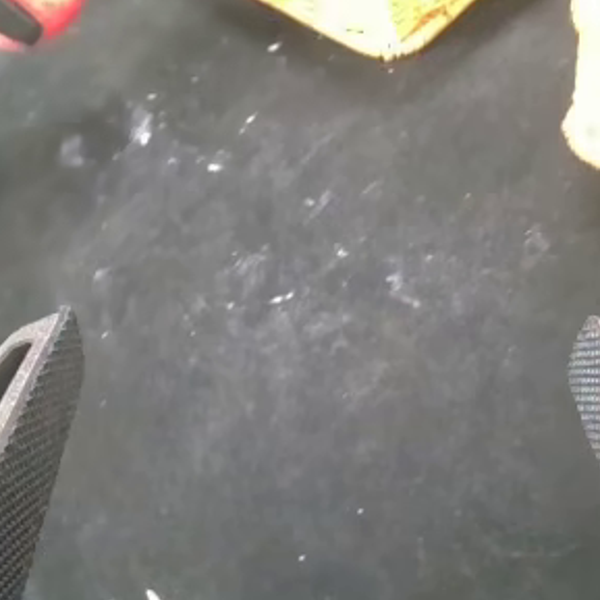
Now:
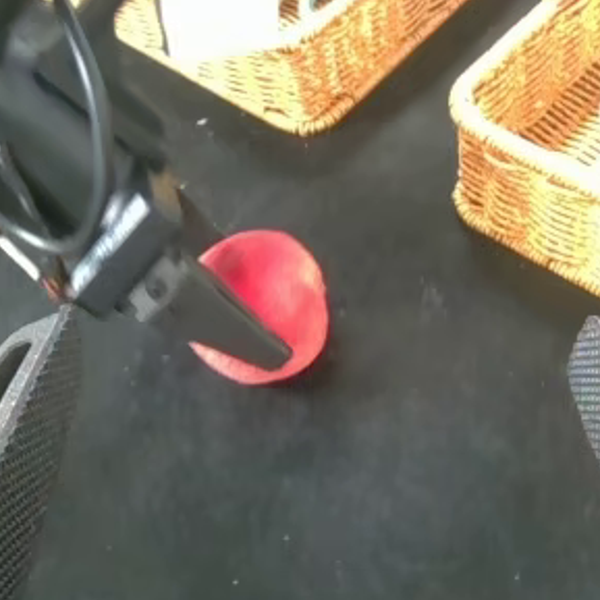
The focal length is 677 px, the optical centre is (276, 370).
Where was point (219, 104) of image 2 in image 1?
[292, 27]
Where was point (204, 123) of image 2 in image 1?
[276, 49]
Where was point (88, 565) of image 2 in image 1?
[141, 529]
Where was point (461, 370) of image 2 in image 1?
[571, 326]
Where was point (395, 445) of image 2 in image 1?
[489, 410]
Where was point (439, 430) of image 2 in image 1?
[542, 395]
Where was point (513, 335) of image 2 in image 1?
out of view
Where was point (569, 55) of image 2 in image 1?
out of view
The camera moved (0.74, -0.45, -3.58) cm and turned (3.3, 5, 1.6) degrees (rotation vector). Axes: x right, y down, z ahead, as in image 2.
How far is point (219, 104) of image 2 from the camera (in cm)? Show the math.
Match in image 1: (292, 27)
Lens distortion: small
Without the rotation = (292, 27) rotated by (-3.3, -5, -1.6) degrees = (224, 74)
Parallax in y = 74 - 104 = -30 px
Pixels from centre = 74 - 370 = -296 px
Depth = (focal length · move down - pixels from centre · move ahead) / parallax = (677 · (-0.45) - (-296) · (-3.58)) / (-30) = (-304.65 - 1059.68) / (-30) = -1364.33 / (-30) = 45.5 cm
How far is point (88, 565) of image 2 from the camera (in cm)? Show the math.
Match in image 1: (141, 529)
Lens distortion: small
Without the rotation = (141, 529) rotated by (-3.3, -5, -1.6) degrees = (81, 579)
Parallax in y = 579 - 565 = 14 px
Pixels from centre = 579 - 370 = 209 px
Depth = (focal length · move down - pixels from centre · move ahead) / parallax = (677 · (-0.45) - 209 · (-3.58)) / 14 = (-304.65 - (-748.22)) / 14 = 443.57 / 14 = 31.7 cm
